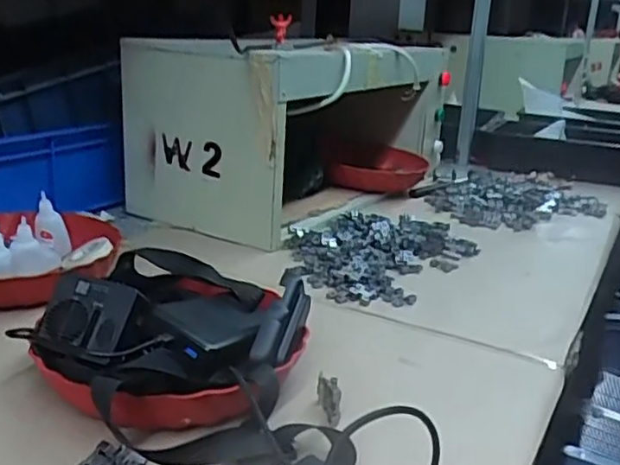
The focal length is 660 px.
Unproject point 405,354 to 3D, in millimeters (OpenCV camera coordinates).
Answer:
(101, 128, 692)

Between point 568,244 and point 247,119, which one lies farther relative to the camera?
point 568,244

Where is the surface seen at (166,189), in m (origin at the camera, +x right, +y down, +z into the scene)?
(-0.234, -0.070, 1.073)

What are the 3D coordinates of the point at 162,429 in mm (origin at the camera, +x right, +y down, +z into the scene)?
(-119, 160, 535)

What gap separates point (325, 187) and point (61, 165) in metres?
0.481

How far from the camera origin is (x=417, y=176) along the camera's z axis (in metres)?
1.390

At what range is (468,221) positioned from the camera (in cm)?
117.7

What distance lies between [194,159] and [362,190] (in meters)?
0.390

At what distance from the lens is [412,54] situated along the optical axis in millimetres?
1334

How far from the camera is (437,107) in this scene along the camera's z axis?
1.561 meters

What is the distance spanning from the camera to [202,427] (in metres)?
0.544

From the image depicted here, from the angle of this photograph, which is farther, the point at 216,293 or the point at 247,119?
the point at 247,119

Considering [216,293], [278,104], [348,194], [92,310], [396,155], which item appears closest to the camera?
[92,310]

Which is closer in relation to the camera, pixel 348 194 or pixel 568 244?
pixel 568 244

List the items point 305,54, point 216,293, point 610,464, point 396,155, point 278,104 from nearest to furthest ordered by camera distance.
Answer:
point 216,293 < point 610,464 < point 278,104 < point 305,54 < point 396,155

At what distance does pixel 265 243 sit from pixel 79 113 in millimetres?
392

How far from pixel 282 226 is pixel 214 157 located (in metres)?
0.150

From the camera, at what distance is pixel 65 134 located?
1.043 metres

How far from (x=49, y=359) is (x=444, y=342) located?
40.1cm

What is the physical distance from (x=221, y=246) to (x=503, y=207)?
54.6 cm

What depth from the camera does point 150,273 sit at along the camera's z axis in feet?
2.310

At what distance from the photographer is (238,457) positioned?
49.2 cm

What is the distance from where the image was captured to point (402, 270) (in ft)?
3.020
